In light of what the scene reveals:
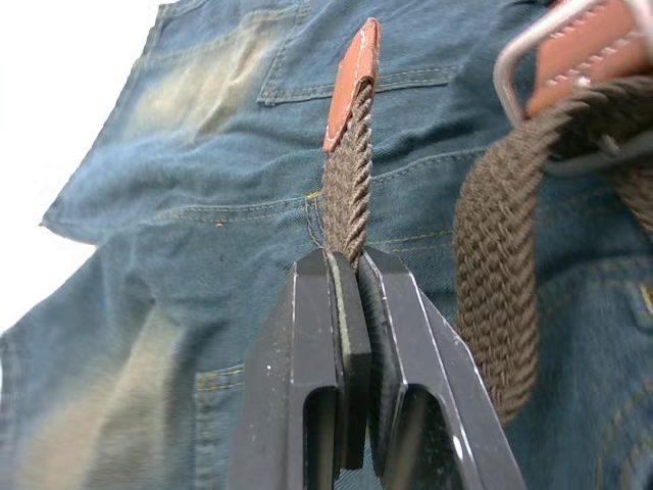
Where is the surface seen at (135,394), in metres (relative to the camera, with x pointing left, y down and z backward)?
(0.109, 0.085, -0.230)

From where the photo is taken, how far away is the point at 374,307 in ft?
0.237

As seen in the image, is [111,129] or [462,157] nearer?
[462,157]

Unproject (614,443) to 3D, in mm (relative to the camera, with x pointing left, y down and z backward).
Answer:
(-83, 57, -115)

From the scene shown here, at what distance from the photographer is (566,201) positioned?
143 millimetres

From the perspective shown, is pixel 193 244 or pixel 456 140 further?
pixel 193 244

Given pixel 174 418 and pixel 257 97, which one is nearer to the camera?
pixel 174 418

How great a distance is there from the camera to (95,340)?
25.5 cm

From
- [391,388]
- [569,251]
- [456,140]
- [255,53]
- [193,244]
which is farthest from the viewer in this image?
[255,53]

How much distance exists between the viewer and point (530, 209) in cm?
10.6

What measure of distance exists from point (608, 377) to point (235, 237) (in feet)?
0.561

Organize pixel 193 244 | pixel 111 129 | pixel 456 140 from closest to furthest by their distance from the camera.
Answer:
1. pixel 456 140
2. pixel 193 244
3. pixel 111 129

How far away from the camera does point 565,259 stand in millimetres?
141

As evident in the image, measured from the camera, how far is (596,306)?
0.131 metres

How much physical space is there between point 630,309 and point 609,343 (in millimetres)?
12

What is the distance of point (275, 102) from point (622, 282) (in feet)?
0.685

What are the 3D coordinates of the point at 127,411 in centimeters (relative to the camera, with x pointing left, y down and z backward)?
(11.3, 9.5, -23.0)

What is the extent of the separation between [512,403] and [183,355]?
0.171 meters

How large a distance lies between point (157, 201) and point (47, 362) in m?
0.135

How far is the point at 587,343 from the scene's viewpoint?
0.424ft

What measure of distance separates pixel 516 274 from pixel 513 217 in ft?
0.049

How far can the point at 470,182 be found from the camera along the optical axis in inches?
4.99

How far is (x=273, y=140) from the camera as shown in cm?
24.5
